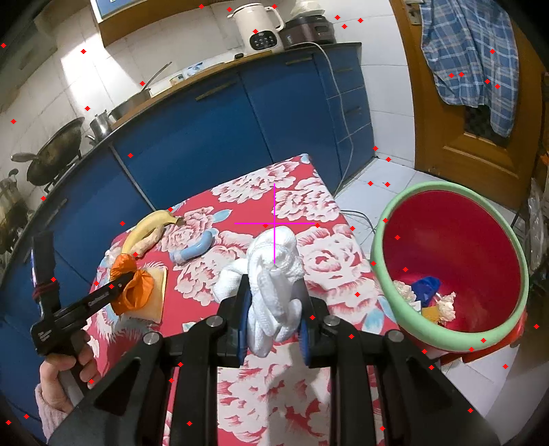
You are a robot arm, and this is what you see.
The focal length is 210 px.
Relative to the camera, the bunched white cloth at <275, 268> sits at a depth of 0.11m.
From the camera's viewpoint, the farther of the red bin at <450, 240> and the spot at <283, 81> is the spot at <283, 81>.
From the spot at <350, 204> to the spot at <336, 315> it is 0.97m.
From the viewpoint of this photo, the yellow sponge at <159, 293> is 0.25m away.
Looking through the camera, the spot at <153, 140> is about 0.52m away.
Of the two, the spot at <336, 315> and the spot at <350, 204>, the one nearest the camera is the spot at <336, 315>.
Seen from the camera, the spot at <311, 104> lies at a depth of 0.79m.
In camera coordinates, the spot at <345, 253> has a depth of 0.22m.
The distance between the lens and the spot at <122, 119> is 0.41m.
